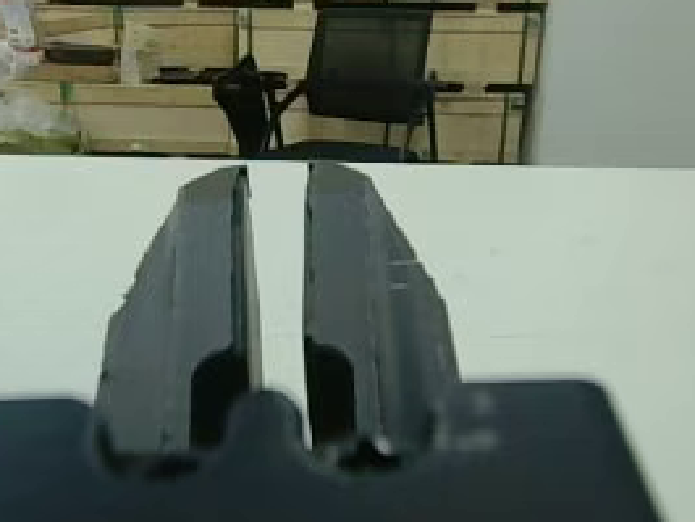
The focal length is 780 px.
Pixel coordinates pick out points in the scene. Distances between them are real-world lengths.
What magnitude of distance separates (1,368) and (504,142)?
2.64 meters

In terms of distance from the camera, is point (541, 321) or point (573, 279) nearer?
point (541, 321)

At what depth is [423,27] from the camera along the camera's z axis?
244.2cm

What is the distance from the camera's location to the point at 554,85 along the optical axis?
2.58m

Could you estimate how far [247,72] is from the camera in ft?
8.84

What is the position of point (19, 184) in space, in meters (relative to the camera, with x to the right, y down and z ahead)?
(-0.269, -0.062, 0.617)

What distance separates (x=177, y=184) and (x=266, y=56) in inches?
89.92

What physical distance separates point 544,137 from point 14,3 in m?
2.10

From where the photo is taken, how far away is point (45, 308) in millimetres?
364

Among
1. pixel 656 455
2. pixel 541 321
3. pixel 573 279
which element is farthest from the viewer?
pixel 573 279

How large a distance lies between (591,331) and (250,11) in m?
2.62

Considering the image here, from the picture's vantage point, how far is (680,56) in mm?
2508

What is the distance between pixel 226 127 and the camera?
9.201 ft

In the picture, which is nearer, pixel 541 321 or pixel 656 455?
pixel 656 455

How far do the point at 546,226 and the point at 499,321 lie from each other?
7.13 inches

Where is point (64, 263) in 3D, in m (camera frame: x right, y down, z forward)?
(-0.160, 0.002, 0.429)

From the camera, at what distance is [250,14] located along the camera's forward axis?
277.0 centimetres

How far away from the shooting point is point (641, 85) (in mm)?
2546

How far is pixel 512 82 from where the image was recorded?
2749mm

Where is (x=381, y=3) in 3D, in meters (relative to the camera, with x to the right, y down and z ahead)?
(0.111, -0.839, 2.509)

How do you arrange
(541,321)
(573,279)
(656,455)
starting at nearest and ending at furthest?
(656,455)
(541,321)
(573,279)

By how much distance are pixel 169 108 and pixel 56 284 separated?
253.4 centimetres
